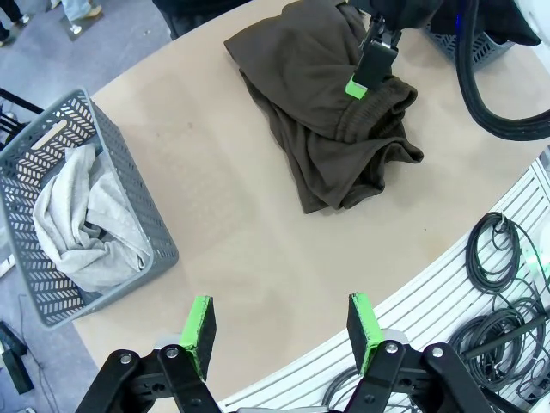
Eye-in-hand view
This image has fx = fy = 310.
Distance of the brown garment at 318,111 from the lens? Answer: 42.8 centimeters from the camera.
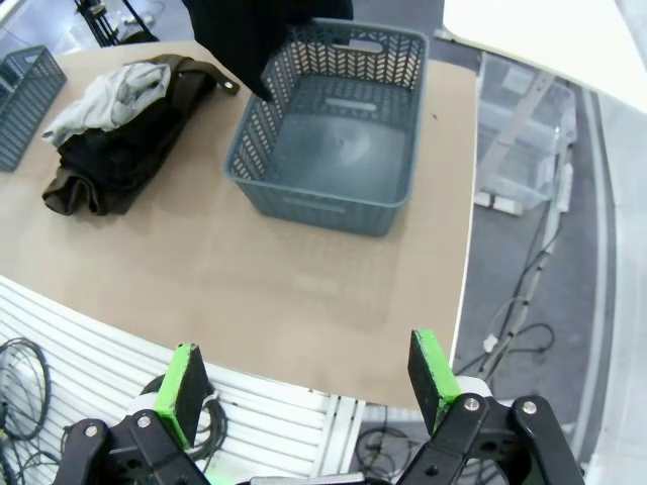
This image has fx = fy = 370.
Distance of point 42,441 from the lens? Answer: 57.1 centimeters from the camera.
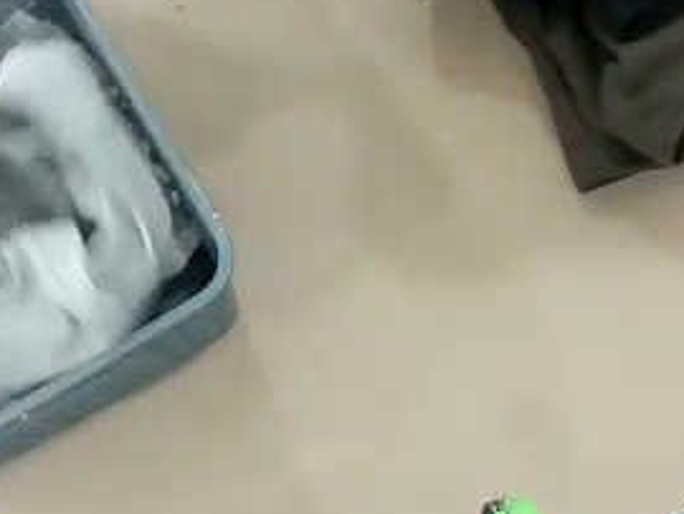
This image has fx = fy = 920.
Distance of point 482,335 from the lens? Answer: 50.5 centimeters from the camera.
